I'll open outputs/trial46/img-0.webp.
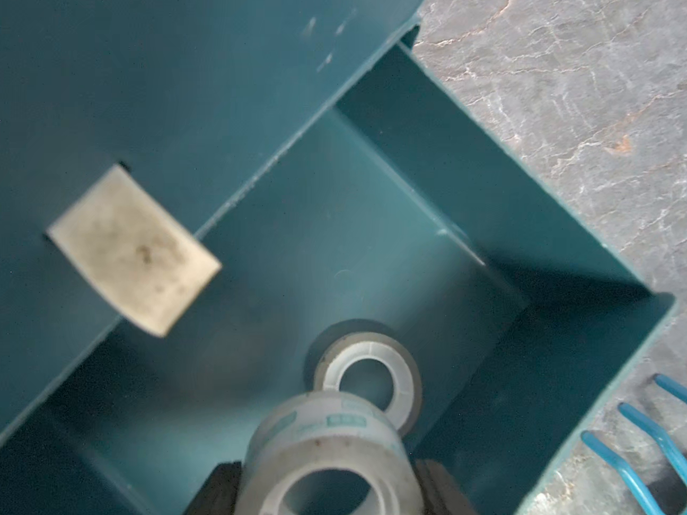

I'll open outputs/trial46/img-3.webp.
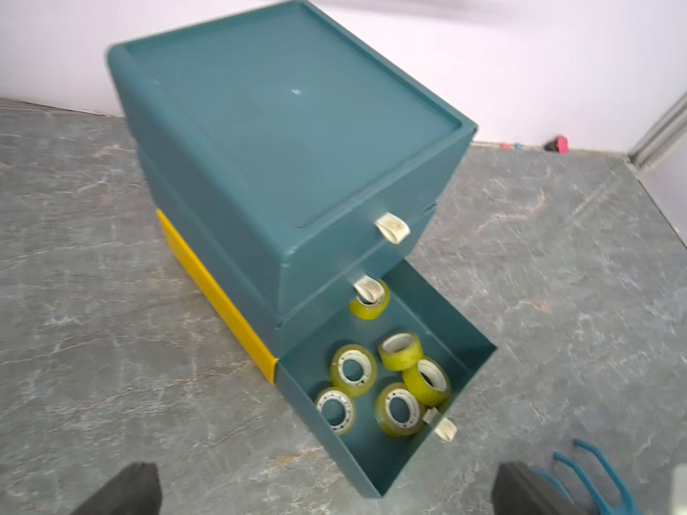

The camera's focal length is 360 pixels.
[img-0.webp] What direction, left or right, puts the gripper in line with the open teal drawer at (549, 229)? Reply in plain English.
Looks like right.

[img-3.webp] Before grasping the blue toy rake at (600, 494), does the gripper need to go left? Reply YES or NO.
NO

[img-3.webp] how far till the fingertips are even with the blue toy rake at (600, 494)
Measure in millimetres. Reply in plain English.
155 mm or so.

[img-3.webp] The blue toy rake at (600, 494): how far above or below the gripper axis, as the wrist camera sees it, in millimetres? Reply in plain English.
That's 238 mm down, gripper frame.

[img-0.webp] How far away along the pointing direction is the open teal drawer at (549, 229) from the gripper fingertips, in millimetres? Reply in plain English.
Roughly 63 mm.

